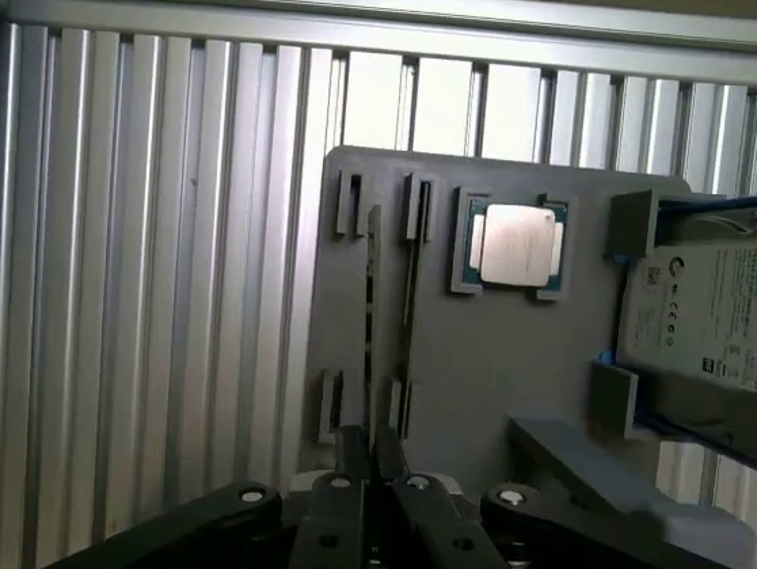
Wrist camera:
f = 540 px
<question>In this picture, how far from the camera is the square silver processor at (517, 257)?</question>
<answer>28.5 centimeters</answer>
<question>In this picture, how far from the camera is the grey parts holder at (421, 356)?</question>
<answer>30.1 centimeters</answer>
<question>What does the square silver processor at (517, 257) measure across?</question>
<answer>4.0 centimeters</answer>
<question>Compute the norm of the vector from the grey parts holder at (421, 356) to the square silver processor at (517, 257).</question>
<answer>7.5 centimeters</answer>
